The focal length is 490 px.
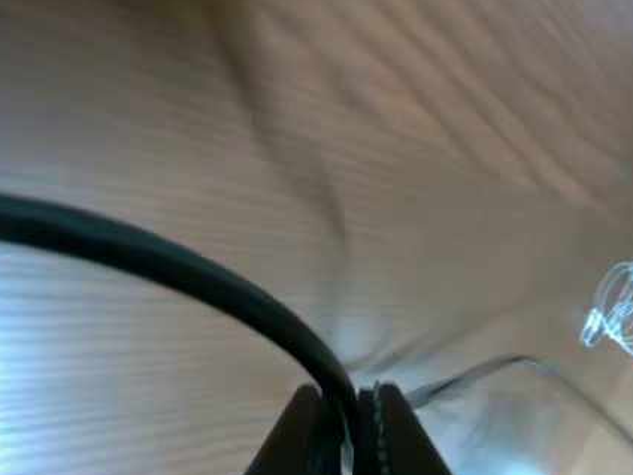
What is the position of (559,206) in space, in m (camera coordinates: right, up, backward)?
(0.179, 0.023, -0.346)

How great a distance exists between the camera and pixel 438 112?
217mm

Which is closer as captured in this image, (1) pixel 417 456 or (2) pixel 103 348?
(1) pixel 417 456

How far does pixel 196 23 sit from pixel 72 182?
0.055 metres

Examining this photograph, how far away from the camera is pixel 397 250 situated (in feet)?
0.782

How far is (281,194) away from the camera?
17.9 centimetres

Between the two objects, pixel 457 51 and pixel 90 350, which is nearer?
pixel 90 350

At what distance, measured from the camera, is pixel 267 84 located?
0.157m

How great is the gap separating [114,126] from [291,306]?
103 millimetres

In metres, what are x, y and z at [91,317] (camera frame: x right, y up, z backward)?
(-0.068, -0.024, -0.151)

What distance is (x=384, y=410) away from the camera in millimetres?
79

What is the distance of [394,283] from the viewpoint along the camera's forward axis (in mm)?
247

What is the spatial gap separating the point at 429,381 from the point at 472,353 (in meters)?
0.050

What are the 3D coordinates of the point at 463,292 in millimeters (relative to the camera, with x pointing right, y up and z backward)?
(93, -34, -301)

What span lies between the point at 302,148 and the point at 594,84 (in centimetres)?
24.2

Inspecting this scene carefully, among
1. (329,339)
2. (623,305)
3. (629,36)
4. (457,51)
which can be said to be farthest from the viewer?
(623,305)

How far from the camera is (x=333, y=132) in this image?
0.599ft

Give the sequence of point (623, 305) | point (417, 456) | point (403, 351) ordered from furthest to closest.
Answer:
point (623, 305), point (403, 351), point (417, 456)

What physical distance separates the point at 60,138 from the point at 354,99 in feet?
0.330

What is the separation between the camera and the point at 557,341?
1.558 ft

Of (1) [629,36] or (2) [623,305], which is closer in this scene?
(1) [629,36]

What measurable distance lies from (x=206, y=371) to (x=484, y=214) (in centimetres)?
18.0

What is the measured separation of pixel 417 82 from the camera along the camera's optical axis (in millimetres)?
201
